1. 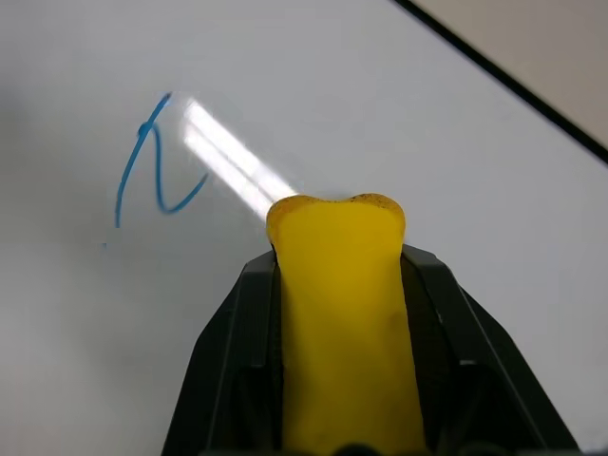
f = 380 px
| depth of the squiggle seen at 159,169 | 13 cm. |
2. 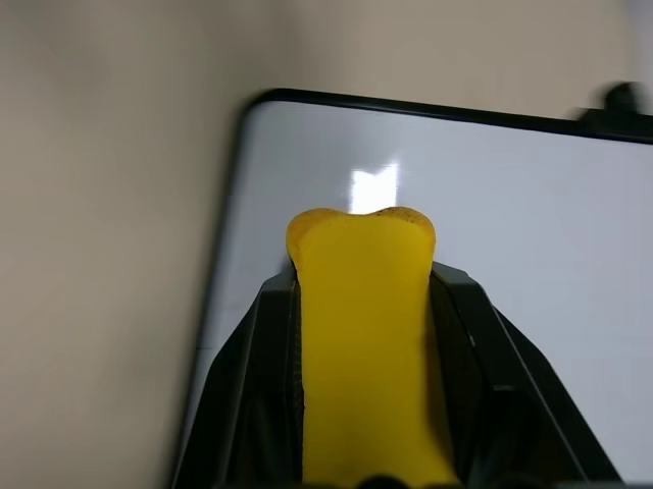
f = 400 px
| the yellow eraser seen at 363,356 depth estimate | 8 cm. |
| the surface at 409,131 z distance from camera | 13 cm. |
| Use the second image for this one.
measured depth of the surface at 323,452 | 7 cm. |
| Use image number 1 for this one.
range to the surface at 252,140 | 13 cm. |
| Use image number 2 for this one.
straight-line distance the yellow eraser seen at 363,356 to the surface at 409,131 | 8 cm. |
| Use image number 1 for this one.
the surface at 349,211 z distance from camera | 9 cm. |
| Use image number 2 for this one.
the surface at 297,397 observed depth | 7 cm. |
